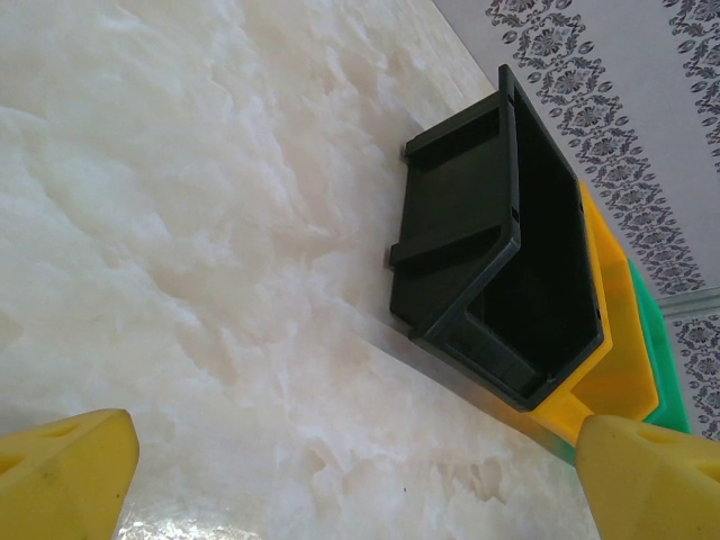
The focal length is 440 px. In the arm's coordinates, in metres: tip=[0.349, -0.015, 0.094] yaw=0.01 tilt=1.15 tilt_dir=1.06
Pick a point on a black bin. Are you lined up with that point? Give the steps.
Black bin: pixel (460, 214)
Where the gripper would land if lowered straight down: (169, 452)
Gap right in the image ≈ 0.114 m
Gap up in the image ≈ 0.125 m
Image right, in the arm's axes = (cos(yaw), sin(yaw)) = (cos(0.01), sin(0.01)) = (1.000, 0.010)
Image up, in the arm's axes = (-sin(yaw), cos(yaw)) = (-0.010, 1.000)
Move = gap right × image right + gap up × image up = 0.114 × (1.000, 0.010) + 0.125 × (-0.010, 1.000) = (0.113, 0.126) m
Goal = tip + move = (0.349, -0.015) + (0.113, 0.126) = (0.462, 0.111) m
Length of the move = √(0.113² + 0.126²) = 0.169 m
Lined up (within 0.02 m)? 0.169 ≥ 0.02, so no
